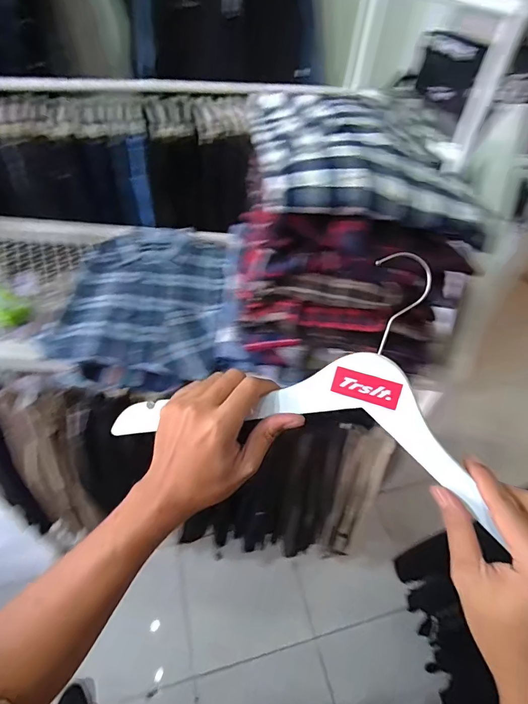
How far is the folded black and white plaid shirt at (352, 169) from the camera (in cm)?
49.3
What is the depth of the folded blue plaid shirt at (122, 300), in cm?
70.2
